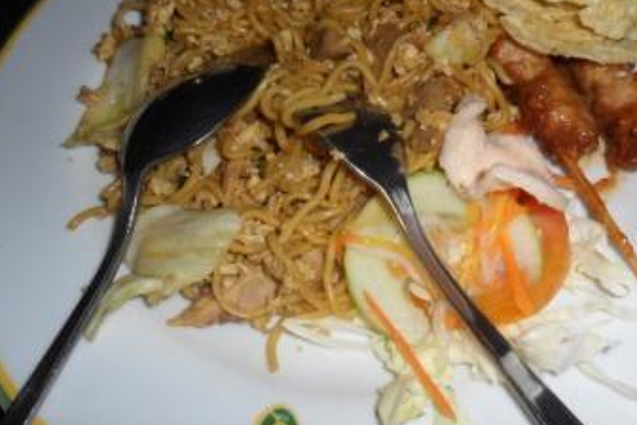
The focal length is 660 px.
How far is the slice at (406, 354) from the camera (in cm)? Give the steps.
Edges: (365, 298), (455, 420)
Real span ≈ 4.3 cm
Span in the image = √((455 − 365)² + (420 − 298)²) = 152 px
Depth = focal length × real span ÷ span in the image = 660 × 4.3 ÷ 152 = 18.7 cm
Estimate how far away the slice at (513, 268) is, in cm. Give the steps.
Edges: (500, 231), (528, 316)
Real span ≈ 2.6 cm
Span in the image = √((528 − 500)² + (316 − 231)²) = 89 px
Depth = focal length × real span ÷ span in the image = 660 × 2.6 ÷ 89 = 19.3 cm
